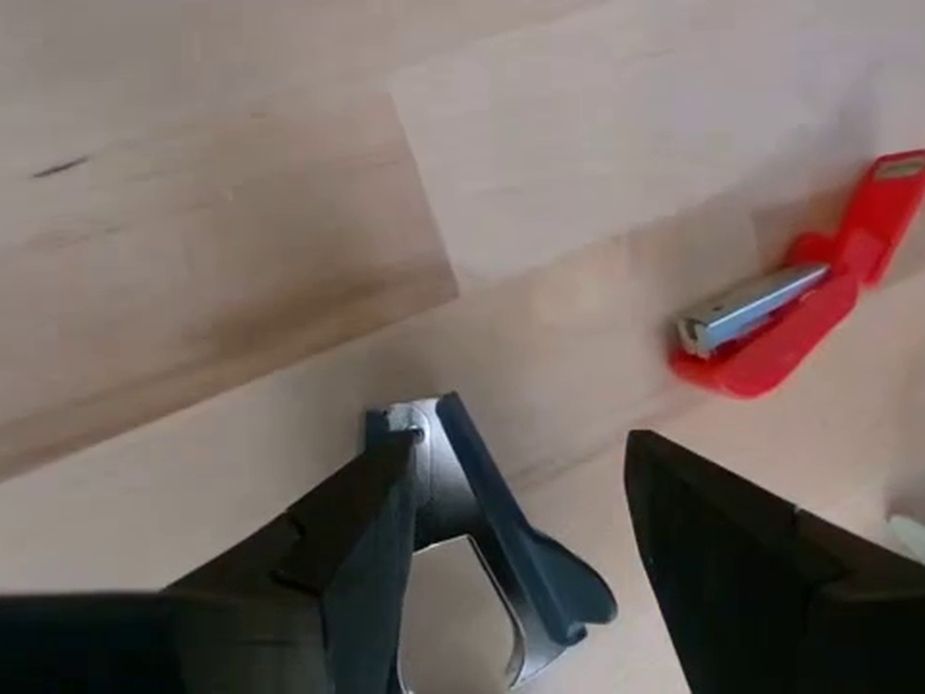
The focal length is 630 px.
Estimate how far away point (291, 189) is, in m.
0.112
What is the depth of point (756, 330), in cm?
13.1
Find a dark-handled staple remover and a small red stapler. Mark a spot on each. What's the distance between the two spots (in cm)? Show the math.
Dark-handled staple remover: pixel (463, 519), depth ≈ 11.5 cm
Small red stapler: pixel (798, 290), depth ≈ 13.2 cm
Gap in the image plane ≈ 8.3 cm
Depth gap = 13.2 - 11.5 = 1.7 cm
Distance = √(gap in the image plane² + depth gap²) = √(8.3² + 1.7²) = 8.5 cm
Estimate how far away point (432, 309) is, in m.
0.123
